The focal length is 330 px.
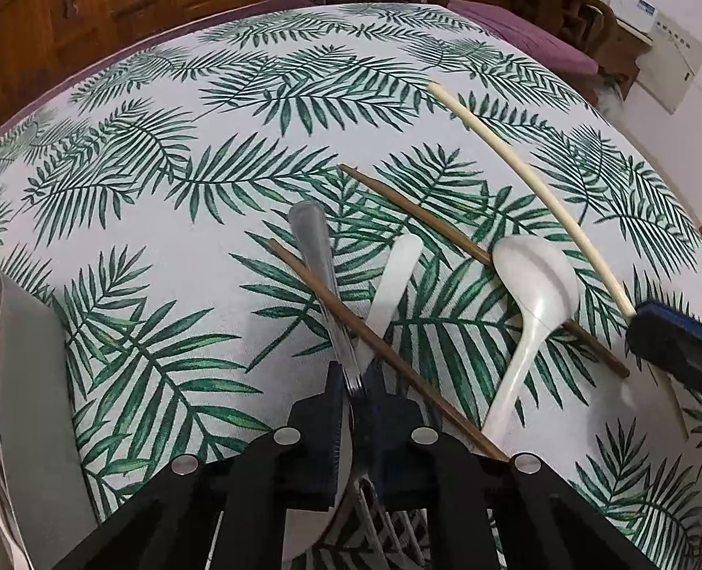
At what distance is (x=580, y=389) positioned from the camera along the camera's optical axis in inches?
5.22

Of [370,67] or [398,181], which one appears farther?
[370,67]

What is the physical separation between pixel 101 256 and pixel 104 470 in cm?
12.3

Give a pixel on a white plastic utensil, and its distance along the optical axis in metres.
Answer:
(394, 279), 0.154 metres

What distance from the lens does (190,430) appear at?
0.398 ft

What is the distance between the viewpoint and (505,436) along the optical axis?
0.406 ft

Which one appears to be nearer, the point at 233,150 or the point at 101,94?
the point at 233,150

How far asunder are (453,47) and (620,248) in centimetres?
30.3

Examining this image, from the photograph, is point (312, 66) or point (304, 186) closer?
point (304, 186)

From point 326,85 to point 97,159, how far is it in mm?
207

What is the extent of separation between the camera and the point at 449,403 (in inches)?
5.16

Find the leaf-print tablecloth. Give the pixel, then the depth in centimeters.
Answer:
(167, 246), 16.5 centimeters

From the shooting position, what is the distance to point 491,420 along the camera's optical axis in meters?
0.126

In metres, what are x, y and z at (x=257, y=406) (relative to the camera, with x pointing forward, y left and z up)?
(0.129, 0.039, -0.050)

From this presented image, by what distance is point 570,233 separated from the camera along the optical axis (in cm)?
10.4

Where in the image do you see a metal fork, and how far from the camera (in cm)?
(321, 268), 15.7 cm

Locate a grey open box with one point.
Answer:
(5, 381)

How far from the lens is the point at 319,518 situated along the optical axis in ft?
0.352

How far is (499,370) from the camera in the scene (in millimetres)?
138

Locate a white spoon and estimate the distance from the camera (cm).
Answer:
[535, 284], 13.8 cm

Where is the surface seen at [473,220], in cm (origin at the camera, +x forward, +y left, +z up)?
(17.9, -7.0, 3.7)

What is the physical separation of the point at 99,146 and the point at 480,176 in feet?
1.028
